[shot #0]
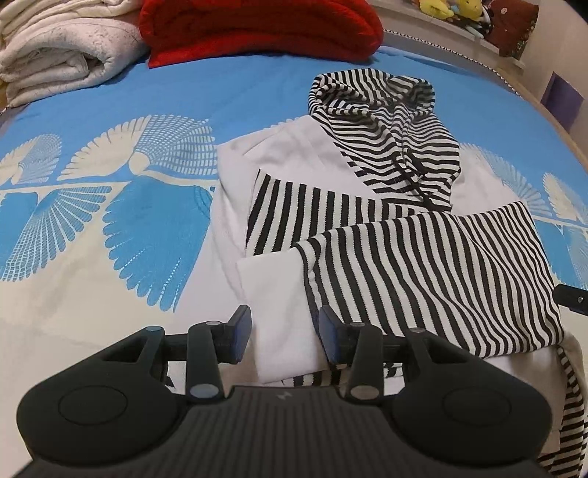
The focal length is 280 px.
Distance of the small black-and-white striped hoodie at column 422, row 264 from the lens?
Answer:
It's about 9.7 in away.
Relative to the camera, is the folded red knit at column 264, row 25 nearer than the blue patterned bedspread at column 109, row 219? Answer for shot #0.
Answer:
no
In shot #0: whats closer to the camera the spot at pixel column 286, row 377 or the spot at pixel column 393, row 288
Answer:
The spot at pixel column 286, row 377 is closer to the camera.
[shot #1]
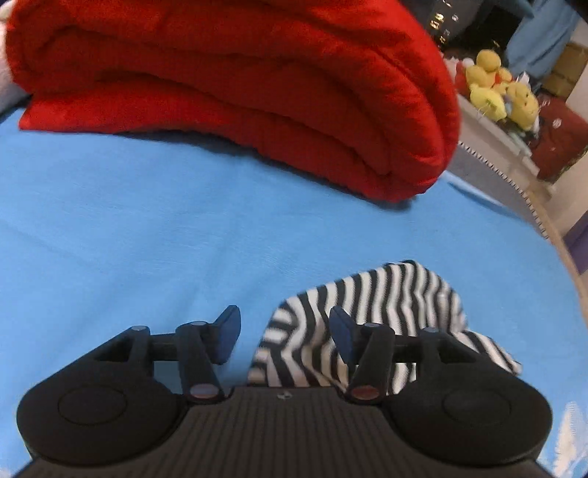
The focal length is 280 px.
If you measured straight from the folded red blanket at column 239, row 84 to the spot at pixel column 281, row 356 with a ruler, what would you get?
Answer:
roughly 8.3 in
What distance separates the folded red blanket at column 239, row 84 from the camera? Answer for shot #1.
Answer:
I'd say 7.7 in.
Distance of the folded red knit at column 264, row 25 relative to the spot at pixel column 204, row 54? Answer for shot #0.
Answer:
That's roughly 6.1 in.
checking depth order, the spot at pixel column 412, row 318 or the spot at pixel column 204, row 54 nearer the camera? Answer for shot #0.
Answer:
The spot at pixel column 412, row 318 is the nearer one.
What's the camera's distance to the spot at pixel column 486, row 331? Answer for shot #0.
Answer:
About 8.4 in from the camera.
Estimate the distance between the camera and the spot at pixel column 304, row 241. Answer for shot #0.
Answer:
I'd say 9.3 in.
